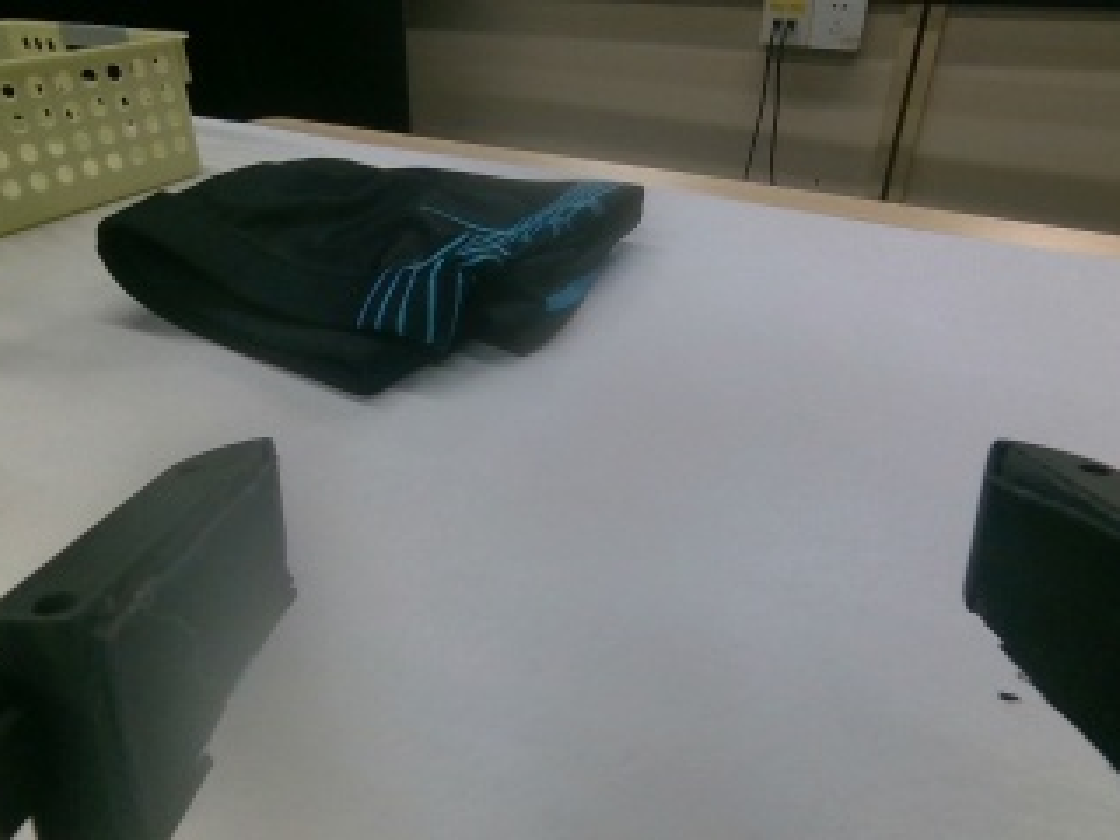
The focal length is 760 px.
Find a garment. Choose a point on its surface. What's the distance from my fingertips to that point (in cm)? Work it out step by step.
Where the fingertips would meet: at (614, 478), depth ≈ 11.2 cm
Garment: at (362, 264), depth ≈ 29.7 cm
Ahead = object depth - fingertip depth = 29.7 - 11.2 = 18.5 cm
Right of the fingertips ≈ -8.4 cm
Down from the fingertips ≈ -7.0 cm
Straight-line distance = √(ahead² + right² + down²) = √(18.5² + (-8.4)² + (-7.0)²) = 21.5 cm
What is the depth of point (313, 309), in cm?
28.3
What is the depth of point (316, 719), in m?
0.162
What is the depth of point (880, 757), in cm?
15.2
